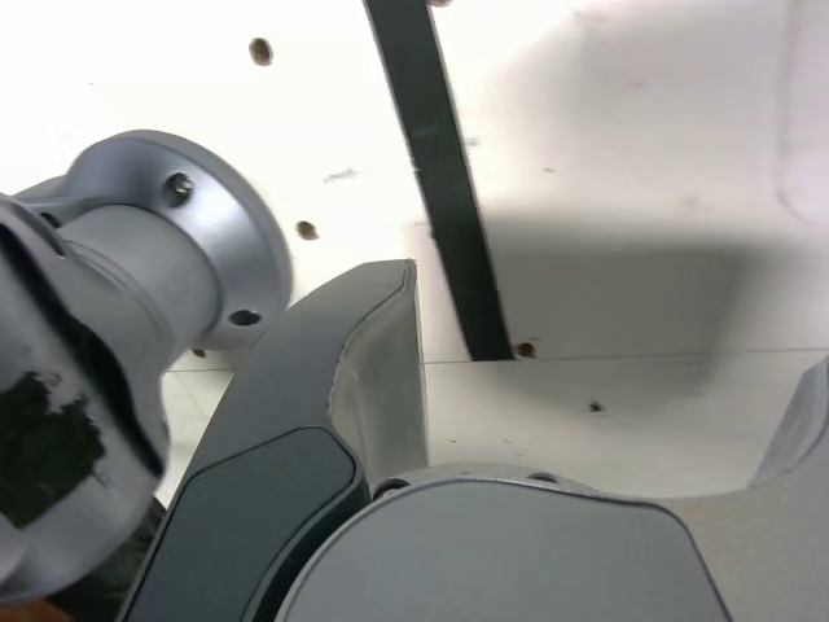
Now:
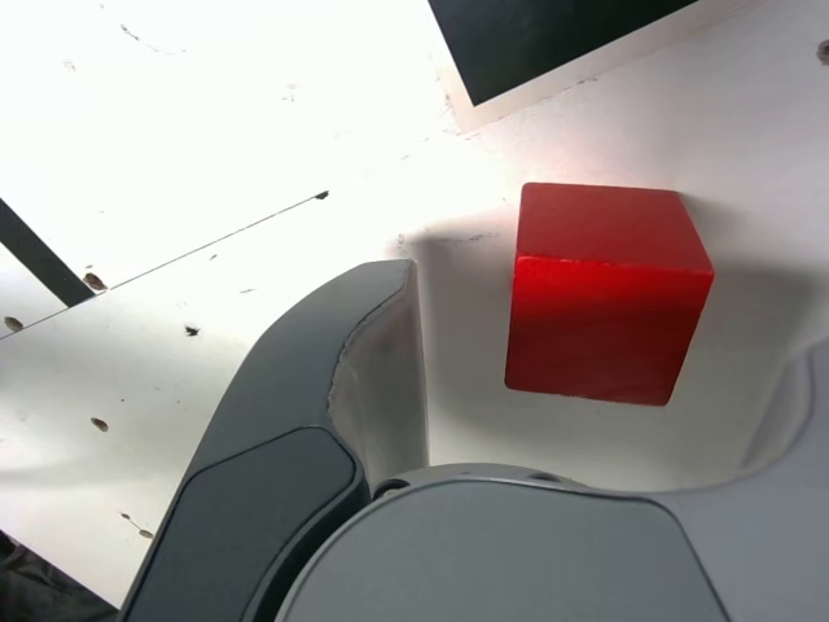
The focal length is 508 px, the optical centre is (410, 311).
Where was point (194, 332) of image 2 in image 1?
[597, 409]
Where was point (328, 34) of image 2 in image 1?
out of view
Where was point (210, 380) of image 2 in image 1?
[571, 445]
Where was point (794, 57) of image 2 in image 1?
out of view
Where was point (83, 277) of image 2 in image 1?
[516, 344]
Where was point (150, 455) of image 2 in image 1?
hidden
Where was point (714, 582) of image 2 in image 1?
on the gripper
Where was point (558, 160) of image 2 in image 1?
out of view
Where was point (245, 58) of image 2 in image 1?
out of view
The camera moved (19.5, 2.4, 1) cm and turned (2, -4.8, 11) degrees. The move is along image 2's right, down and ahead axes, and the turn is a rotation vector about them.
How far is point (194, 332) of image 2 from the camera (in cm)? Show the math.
Same point in image 1: (597, 409)
Lens distortion: small
Without the rotation = (597, 409) rotated by (-2, 4.8, -11) degrees = (666, 388)
Parallax in x = 666 − 194 = 472 px
Pixels from centre = 666 − 410 = 256 px
Depth = (focal length × move right − pixels from centre × move ahead) / parallax = (508 × 19.5 − 256 × 1) / 472 = (9906 − 256) / 472 = 9650 / 472 = 20.4 cm
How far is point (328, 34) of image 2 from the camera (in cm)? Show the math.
Same point in image 1: out of view, so can't triangulate
Estimated depth ≈ 12.5 cm
